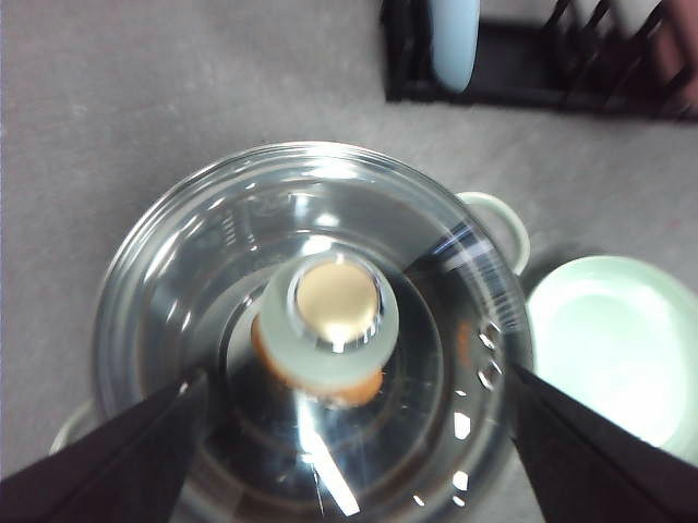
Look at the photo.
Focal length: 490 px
the spot at pixel (670,258) depth (from camera) = 508 mm.
deeper object, the spot at pixel (128,327) vs the spot at pixel (601,29) = The spot at pixel (601,29).
the spot at pixel (118,374) camera range = 260 mm.
the spot at pixel (59,173) depth (from camera) = 436 mm.
d(the spot at pixel (253,93), the spot at pixel (118,374)) = 332 mm.
the spot at pixel (472,300) depth (from camera) = 314 mm.
